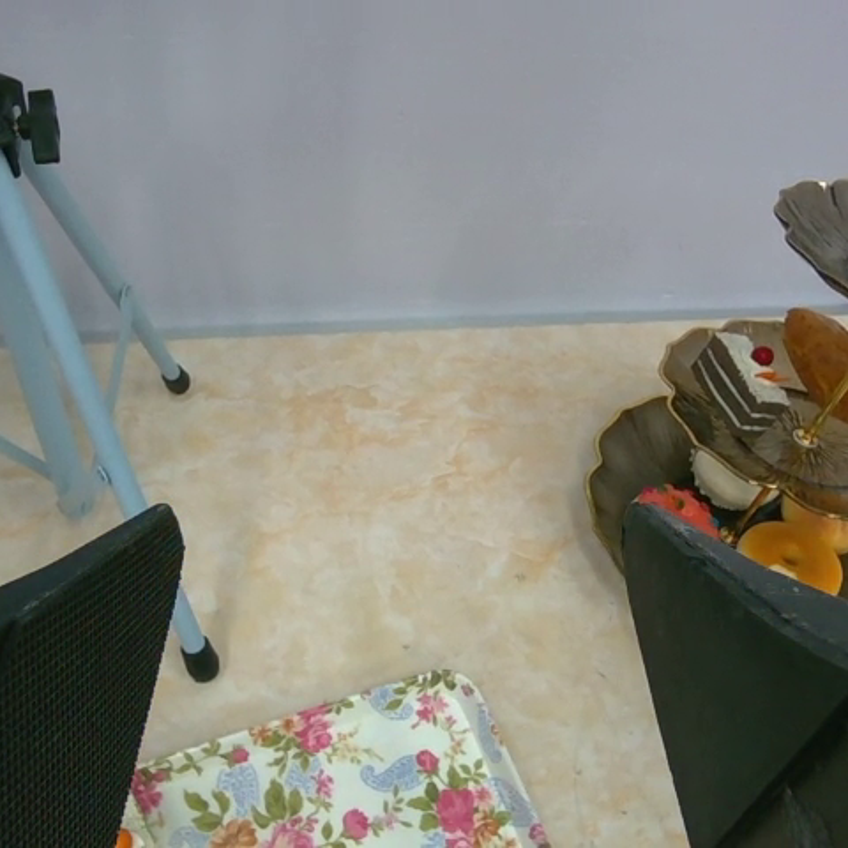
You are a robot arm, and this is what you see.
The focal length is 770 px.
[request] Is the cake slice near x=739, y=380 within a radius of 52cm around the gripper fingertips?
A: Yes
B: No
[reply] A: Yes
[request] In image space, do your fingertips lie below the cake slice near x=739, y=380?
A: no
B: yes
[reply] B: yes
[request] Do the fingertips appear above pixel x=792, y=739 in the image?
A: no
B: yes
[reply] B: yes
